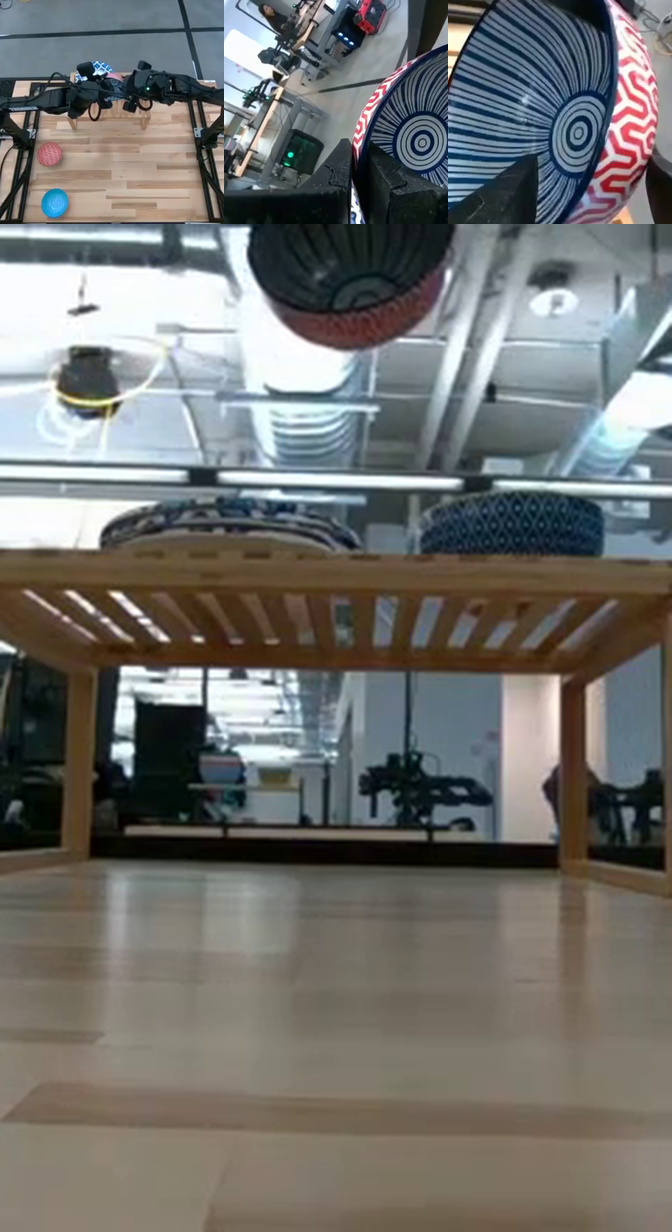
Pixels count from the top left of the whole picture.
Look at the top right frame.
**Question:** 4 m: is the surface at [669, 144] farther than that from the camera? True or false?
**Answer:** False

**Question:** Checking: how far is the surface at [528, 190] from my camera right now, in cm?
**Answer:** 8.9 cm

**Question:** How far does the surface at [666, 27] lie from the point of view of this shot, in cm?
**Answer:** 278.4 cm

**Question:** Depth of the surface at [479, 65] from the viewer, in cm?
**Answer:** 16.6 cm

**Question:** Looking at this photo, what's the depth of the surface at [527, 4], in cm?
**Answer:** 15.4 cm

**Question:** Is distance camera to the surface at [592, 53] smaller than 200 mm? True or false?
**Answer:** True

